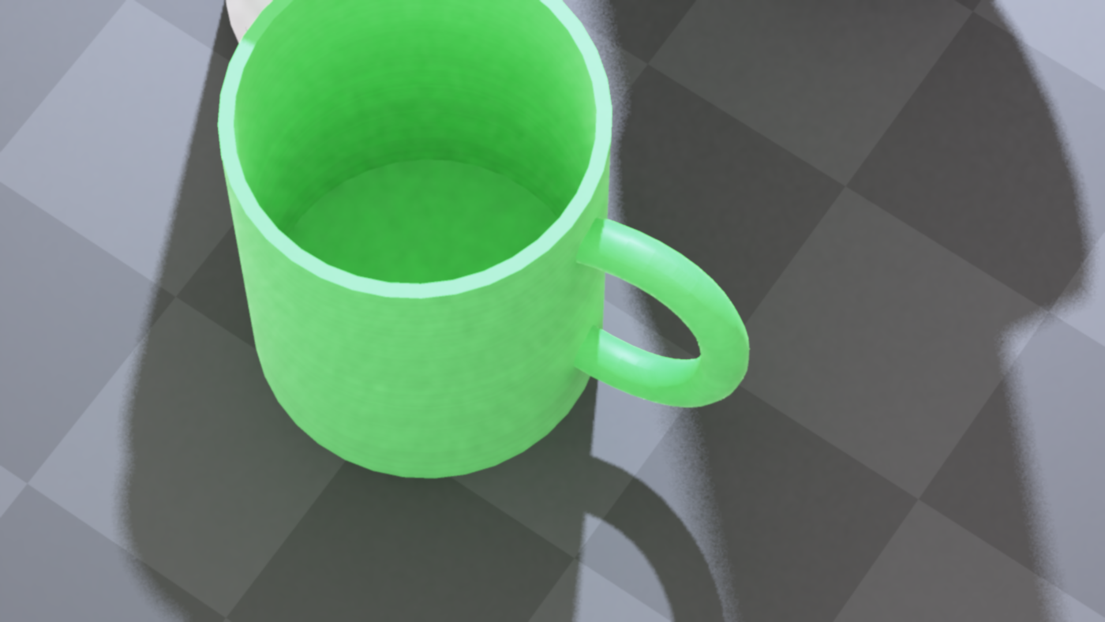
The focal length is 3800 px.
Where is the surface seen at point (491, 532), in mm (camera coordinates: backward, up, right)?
(-823, -48, -13)

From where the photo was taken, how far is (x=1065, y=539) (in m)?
0.823

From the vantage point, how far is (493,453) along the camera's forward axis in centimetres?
82.2

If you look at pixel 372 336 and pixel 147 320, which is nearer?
pixel 372 336

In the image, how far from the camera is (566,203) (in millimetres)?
834

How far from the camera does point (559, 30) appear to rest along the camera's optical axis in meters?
0.763

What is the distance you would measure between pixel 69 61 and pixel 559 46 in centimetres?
14.8

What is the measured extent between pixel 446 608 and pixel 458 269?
3.06 inches

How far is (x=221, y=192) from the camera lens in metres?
0.854

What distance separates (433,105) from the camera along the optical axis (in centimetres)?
82.7

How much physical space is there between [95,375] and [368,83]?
0.091 meters

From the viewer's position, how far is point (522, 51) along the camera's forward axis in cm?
78.8

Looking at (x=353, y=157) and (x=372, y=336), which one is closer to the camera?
(x=372, y=336)

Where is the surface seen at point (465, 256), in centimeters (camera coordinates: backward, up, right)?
(-84.4, 1.2, -1.9)

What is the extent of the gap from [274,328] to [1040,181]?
0.184m

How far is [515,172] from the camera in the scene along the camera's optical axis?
84.6 centimetres

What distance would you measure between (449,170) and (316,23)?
84 mm

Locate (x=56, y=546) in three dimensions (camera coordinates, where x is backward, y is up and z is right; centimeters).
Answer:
(-82.2, -5.1, -10.7)

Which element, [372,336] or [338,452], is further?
[338,452]

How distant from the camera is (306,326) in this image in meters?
0.767

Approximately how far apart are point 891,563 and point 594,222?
0.115 m
